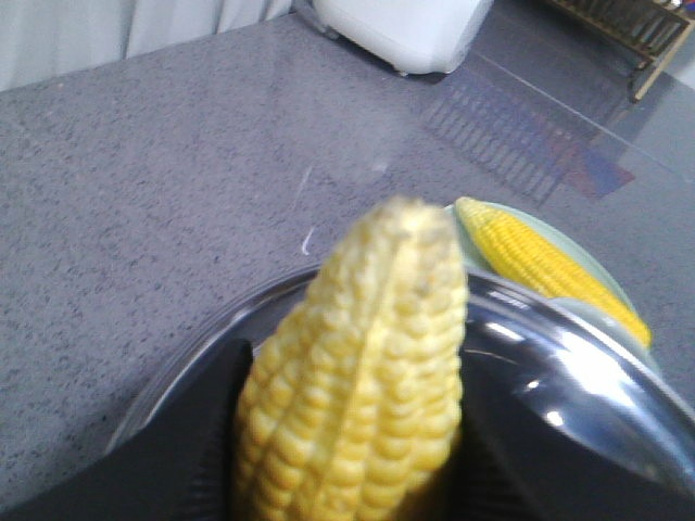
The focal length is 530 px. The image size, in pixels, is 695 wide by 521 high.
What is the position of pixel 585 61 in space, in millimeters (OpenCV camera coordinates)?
(491, -356, 1039)

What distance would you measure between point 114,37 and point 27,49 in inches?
3.49

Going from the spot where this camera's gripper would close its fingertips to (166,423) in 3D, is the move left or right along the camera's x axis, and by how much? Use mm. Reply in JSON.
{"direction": "left", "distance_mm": 25}

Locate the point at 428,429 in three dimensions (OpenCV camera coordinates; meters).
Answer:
(0.015, 0.028, 0.082)

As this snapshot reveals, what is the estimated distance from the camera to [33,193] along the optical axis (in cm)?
35.3

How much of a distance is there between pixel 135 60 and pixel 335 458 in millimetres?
502

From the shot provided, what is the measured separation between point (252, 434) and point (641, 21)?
1.266 m

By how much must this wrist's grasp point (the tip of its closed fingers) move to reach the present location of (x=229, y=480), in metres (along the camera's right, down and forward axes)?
(-0.018, 0.010, -0.030)

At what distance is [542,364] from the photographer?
22.9cm

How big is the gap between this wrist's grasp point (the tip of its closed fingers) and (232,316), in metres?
0.056

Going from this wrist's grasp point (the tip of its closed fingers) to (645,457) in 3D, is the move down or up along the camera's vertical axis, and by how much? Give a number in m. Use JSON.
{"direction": "down", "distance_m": 0.054}

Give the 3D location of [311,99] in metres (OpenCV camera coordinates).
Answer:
(-0.024, -0.159, 0.586)

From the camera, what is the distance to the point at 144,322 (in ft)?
1.032

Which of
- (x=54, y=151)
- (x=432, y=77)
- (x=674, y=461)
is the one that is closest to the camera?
(x=674, y=461)

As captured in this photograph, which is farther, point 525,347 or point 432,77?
point 432,77

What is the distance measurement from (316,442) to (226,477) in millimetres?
19

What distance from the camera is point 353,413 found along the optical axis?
78 mm

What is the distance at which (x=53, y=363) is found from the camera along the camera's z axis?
10.96 inches

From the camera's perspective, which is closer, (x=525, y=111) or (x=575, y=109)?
(x=525, y=111)

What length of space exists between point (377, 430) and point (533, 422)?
24 mm

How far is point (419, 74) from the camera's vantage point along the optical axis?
2.257 feet

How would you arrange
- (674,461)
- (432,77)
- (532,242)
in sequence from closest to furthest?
(674,461)
(532,242)
(432,77)

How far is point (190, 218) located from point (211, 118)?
0.140m

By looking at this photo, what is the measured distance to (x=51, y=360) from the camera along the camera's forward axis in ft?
0.915

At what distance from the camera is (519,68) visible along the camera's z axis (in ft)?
2.884

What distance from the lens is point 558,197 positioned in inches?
24.94

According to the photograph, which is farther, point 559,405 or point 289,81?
point 289,81
